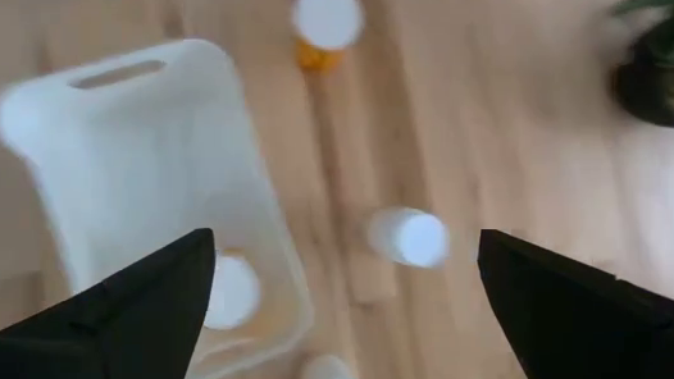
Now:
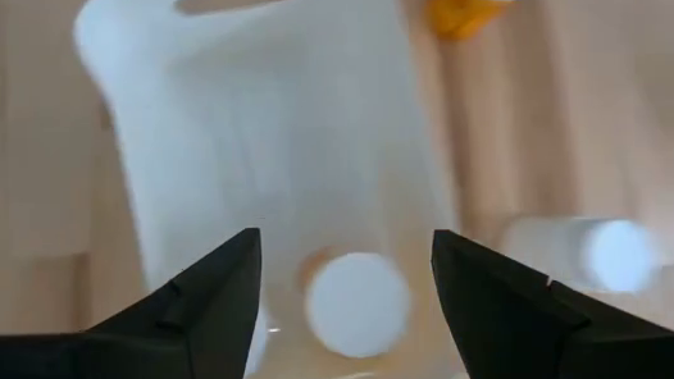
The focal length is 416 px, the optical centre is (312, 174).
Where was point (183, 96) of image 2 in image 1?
[100, 142]
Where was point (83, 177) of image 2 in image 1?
[28, 213]
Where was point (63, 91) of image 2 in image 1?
[2, 147]
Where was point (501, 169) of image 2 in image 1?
[363, 171]
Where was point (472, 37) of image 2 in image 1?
[334, 66]
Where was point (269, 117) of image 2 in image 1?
[171, 150]
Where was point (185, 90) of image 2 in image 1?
[100, 136]
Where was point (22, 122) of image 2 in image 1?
out of view
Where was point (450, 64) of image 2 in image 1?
[317, 90]
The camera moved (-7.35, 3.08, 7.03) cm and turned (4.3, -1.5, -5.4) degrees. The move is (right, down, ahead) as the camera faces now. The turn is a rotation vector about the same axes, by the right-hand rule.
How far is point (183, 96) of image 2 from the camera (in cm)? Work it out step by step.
In image 1: (100, 142)
Lens distortion: small
Corrected for the turn = (100, 142) rotated by (-4.3, 1.5, 5.4) degrees = (117, 155)
Parallax in x = 117 - 183 = -66 px
Pixels from centre = 117 - 312 = -195 px
Depth = (focal length * move right - pixels from centre * move ahead) / parallax = (416 * (-7.35) - (-195) * 7.03) / (-66) = (-3057.6 - (-1370.85)) / (-66) = -1686.75 / (-66) = 25.6 cm
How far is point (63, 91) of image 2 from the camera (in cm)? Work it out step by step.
In image 1: (2, 147)
Lens distortion: small
Corrected for the turn = (2, 147) rotated by (-4.3, 1.5, 5.4) degrees = (22, 151)
Parallax in y = 151 - 91 = 60 px
Pixels from centre = 151 - 174 = -23 px
Depth = (focal length * move down - pixels from centre * move ahead) / parallax = (416 * 3.08 - (-23) * 7.03) / 60 = (1281.28 - (-161.69)) / 60 = 1442.97 / 60 = 24.0 cm
